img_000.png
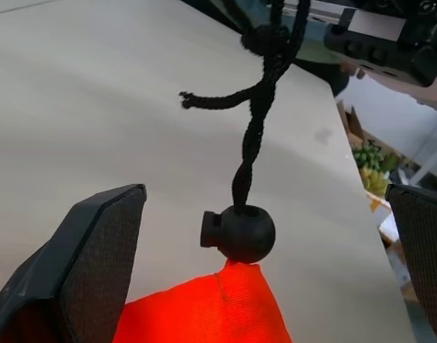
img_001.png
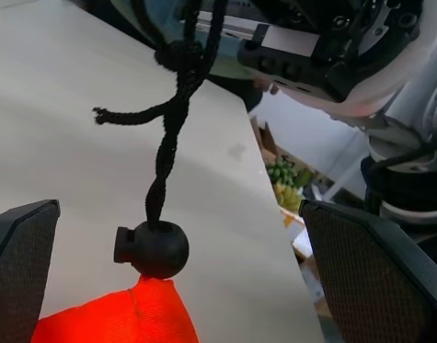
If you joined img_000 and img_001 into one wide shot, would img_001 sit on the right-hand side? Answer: yes
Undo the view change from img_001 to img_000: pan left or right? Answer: right
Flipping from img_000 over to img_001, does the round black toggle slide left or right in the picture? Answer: left
